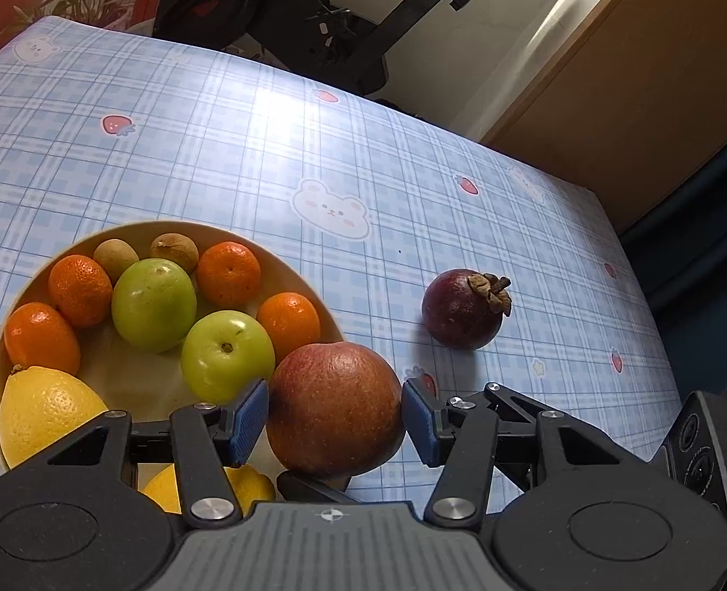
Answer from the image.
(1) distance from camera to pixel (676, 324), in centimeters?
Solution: Around 55.6 centimeters
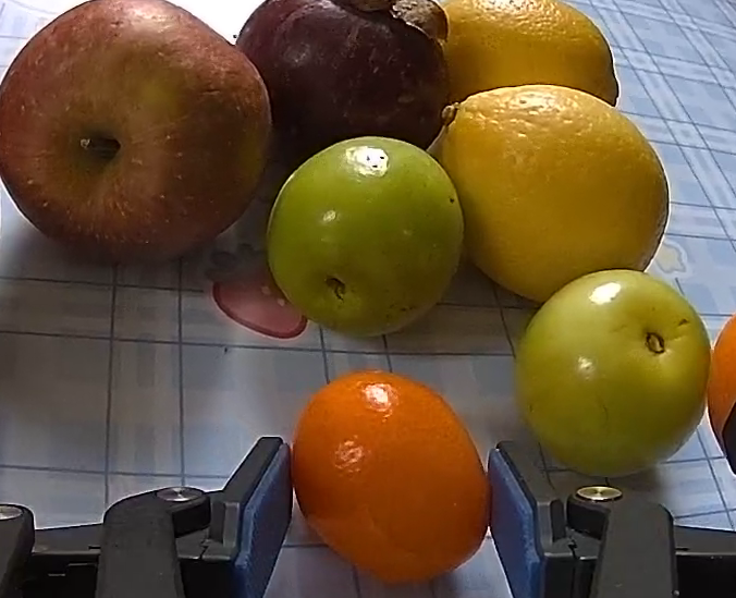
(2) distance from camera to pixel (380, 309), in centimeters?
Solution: Around 18.3 centimeters
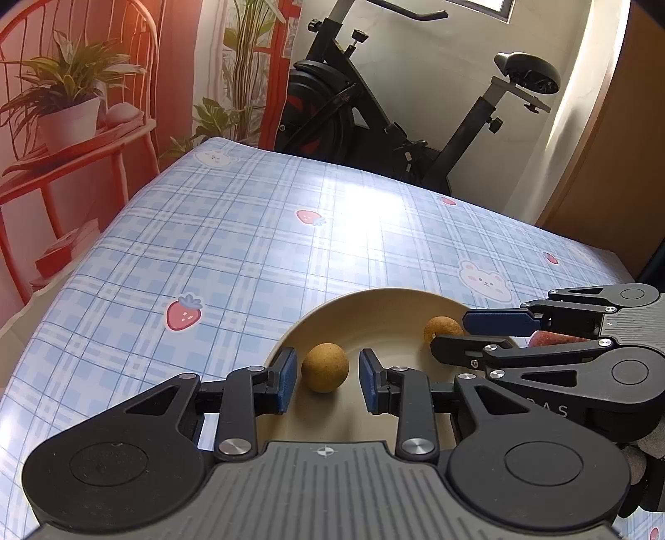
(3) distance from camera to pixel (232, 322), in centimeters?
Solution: Around 19.6 centimeters
